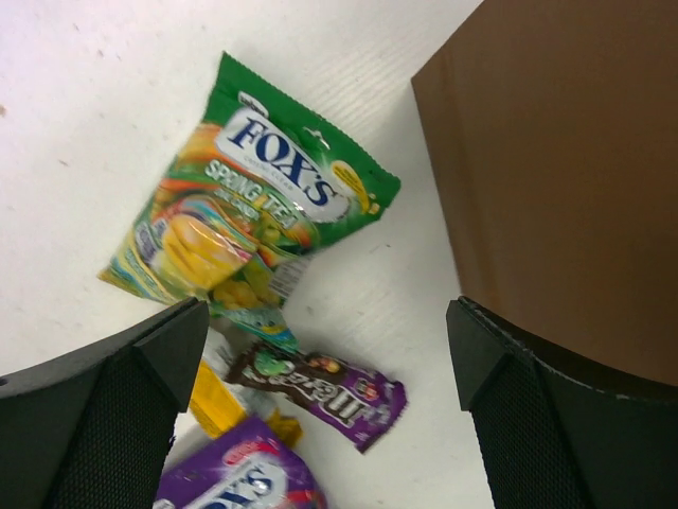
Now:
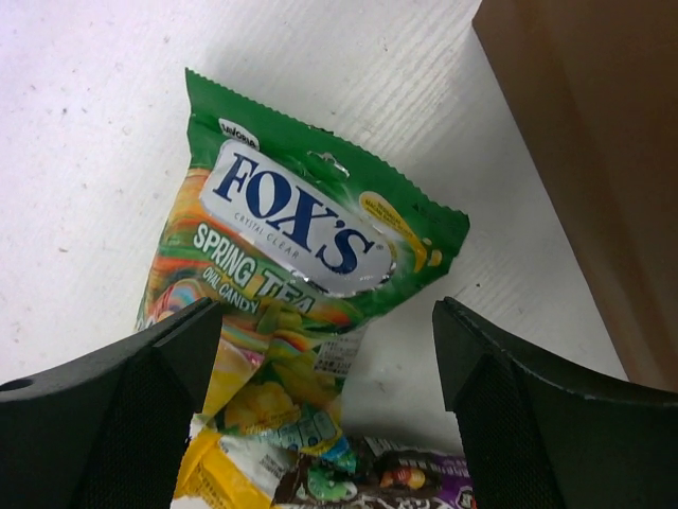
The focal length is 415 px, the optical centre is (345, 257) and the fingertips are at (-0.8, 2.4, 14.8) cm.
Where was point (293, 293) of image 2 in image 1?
[285, 211]
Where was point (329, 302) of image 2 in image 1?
[305, 224]
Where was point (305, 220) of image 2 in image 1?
[297, 169]
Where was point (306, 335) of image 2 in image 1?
[276, 252]
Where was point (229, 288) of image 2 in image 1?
[240, 201]
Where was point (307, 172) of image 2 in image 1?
[299, 141]
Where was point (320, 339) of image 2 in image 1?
[284, 257]
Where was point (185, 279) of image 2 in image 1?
[196, 195]
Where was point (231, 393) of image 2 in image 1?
[222, 277]
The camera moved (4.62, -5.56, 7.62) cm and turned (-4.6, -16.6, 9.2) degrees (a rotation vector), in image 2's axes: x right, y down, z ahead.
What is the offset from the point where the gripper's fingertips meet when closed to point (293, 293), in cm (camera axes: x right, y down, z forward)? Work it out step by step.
Match in image 1: (285, 211)
Lens distortion: small
With the camera's turn undone = (285, 211) rotated by (4.6, 16.6, -9.2) degrees = (396, 178)
Parallax in y = 178 - 293 = -115 px
Pixels from centre = 178 - 257 = -79 px
Depth = (focal length * move down - pixels from centre * move ahead) / parallax = (415 * (-5.56) - (-79) * 7.62) / (-115) = (-2307.4 - (-601.98)) / (-115) = -1705.42 / (-115) = 14.8 cm
Right of the camera = (x - centre x) * depth / focal length = (293 - 345) * 14.8 / 415 = -1.9 cm
Down from the camera = (y - centre y) * depth / focal length = (293 - 257) * 14.8 / 415 = 1.3 cm
Offset = (right, down, depth) - fingertips = (-1.9, 1.3, 14.8) - (-0.8, 2.4, 14.8) = (-1.1, -1.1, 0.0) cm
Between the fingers? maybe
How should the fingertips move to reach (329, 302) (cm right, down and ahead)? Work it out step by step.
Match in image 1: (305, 224)
Lens distortion: small
With the camera's turn undone = (305, 224) rotated by (4.6, 16.6, -9.2) degrees = (418, 187)
Parallax in y = 187 - 302 = -115 px
Pixels from centre = 187 - 257 = -70 px
Depth = (focal length * move down - pixels from centre * move ahead) / parallax = (415 * (-5.56) - (-70) * 7.62) / (-115) = (-2307.4 - (-533.4)) / (-115) = -1774 / (-115) = 15.4 cm
Right of the camera = (x - centre x) * depth / focal length = (329 - 345) * 15.4 / 415 = -0.6 cm
Down from the camera = (y - centre y) * depth / focal length = (302 - 257) * 15.4 / 415 = 1.7 cm
Offset = (right, down, depth) - fingertips = (-0.6, 1.7, 15.4) - (-0.8, 2.4, 14.8) = (0.2, -0.7, 0.6) cm
Between the fingers? maybe
